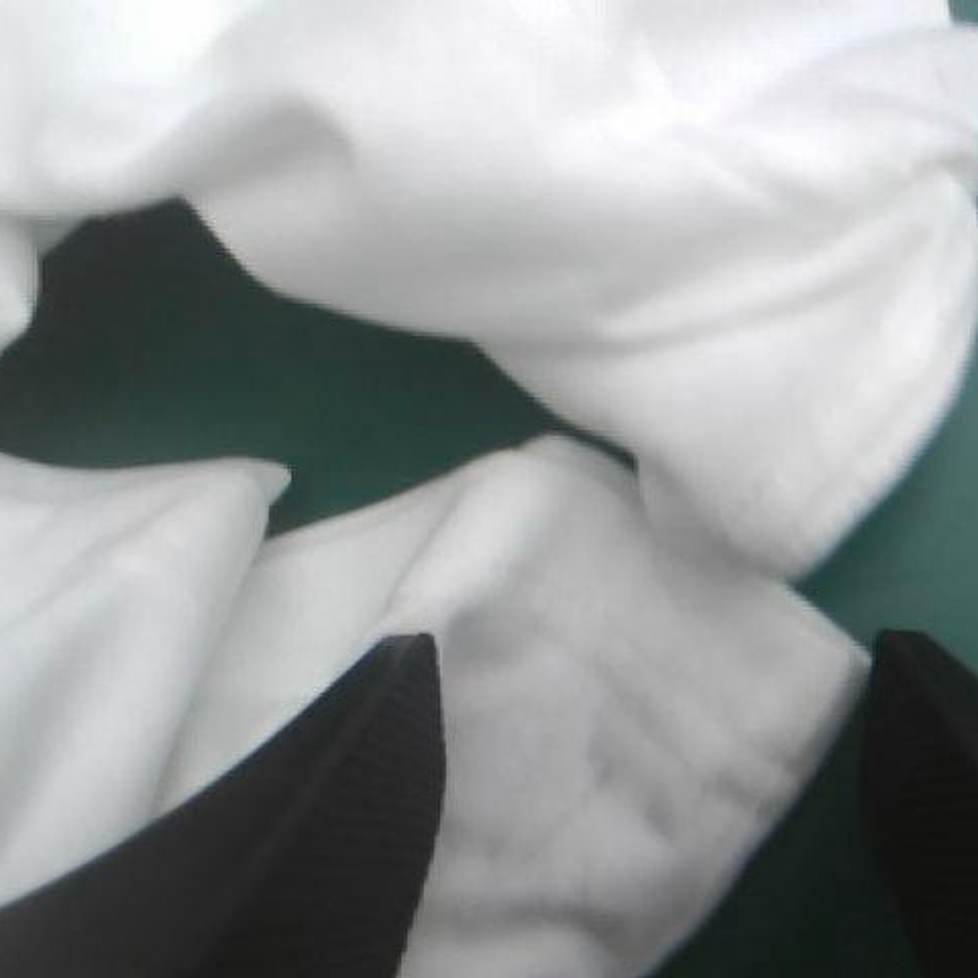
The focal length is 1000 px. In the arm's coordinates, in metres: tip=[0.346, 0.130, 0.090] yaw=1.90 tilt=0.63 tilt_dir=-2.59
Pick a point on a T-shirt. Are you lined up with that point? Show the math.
T-shirt: at (598, 202)
Spot straight below the gripper: (652, 706)
Gap right in the image ≈ -0.002 m
Gap up in the image ≈ 0.050 m
Image right, in the arm's axes = (cos(yaw), sin(yaw)) = (cos(1.90), sin(1.90)) = (-0.323, 0.946)
Image up, in the arm's axes = (-sin(yaw), cos(yaw)) = (-0.946, -0.323)
Move = gap right · image right + gap up · image up = -0.002 · (-0.323, 0.946) + 0.050 · (-0.946, -0.323) = (-0.047, -0.018) m
New position = tip + move = (0.346, 0.130) + (-0.047, -0.018) = (0.299, 0.112) m
Length of the move = √((-0.047)² + (-0.018)²) = 0.050 m
Lined up (within 0.02 m)? 0.050 ≥ 0.02, so no
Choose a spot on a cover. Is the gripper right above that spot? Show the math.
Cover: at (426, 235)
Spot straight below the gripper: (652, 706)
Gap right in the image ≈ -0.020 m
Gap up in the image ≈ 0.047 m
Image right, in the arm's axes = (cos(yaw), sin(yaw)) = (cos(1.90), sin(1.90)) = (-0.323, 0.946)
Image up, in the arm's axes = (-sin(yaw), cos(yaw)) = (-0.946, -0.323)
Move = gap right · image right + gap up · image up = -0.020 · (-0.323, 0.946) + 0.047 · (-0.946, -0.323) = (-0.038, -0.034) m
New position = tip + move = (0.346, 0.130) + (-0.038, -0.034) = (0.308, 0.096) m
Length of the move = √((-0.038)² + (-0.034)²) = 0.051 m
Lined up (within 0.02 m)? 0.051 ≥ 0.02, so no
